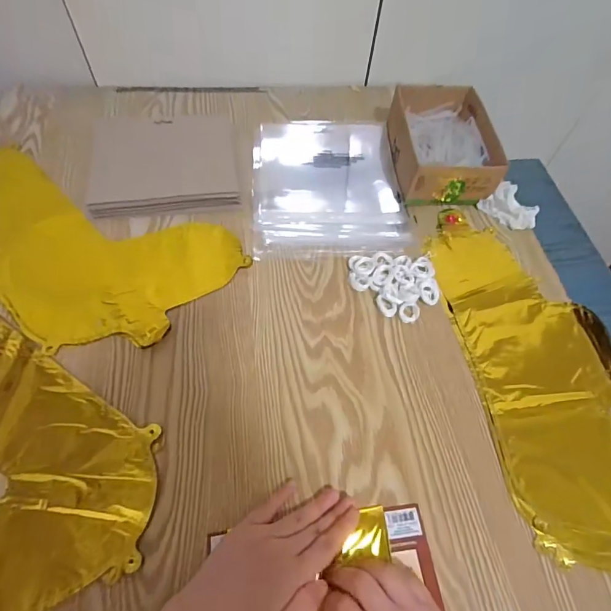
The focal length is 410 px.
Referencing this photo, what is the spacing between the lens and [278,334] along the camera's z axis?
1.543 feet

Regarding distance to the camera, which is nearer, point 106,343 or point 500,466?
point 500,466

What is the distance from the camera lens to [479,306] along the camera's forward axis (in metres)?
0.50

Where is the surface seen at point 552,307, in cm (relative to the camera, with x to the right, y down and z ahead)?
(30.6, 0.2, 50.9)

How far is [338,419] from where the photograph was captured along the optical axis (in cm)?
42.3

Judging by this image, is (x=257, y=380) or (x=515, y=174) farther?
(x=515, y=174)

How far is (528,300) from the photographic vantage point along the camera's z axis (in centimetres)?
50.2

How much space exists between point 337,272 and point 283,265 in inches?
2.68

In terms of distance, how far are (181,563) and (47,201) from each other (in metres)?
0.48

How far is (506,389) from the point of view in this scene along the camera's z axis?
0.45 m

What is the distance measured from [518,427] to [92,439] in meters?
0.42

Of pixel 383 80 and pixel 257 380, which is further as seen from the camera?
pixel 383 80

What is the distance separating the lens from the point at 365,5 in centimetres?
67.4

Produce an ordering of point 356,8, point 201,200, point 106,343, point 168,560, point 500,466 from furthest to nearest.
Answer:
point 356,8, point 201,200, point 106,343, point 500,466, point 168,560

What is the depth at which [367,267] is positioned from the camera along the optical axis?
1.698 ft

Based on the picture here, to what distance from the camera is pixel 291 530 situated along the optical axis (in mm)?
356

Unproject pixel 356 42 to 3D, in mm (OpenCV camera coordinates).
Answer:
(89, -456, 714)

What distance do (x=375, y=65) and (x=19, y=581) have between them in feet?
2.80

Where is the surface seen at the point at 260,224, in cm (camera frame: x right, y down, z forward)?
(-6.0, -10.8, 55.2)

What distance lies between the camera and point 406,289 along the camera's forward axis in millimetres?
499

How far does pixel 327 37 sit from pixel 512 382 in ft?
2.07

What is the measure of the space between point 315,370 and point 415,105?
0.47m

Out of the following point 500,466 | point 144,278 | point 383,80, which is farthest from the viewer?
point 383,80
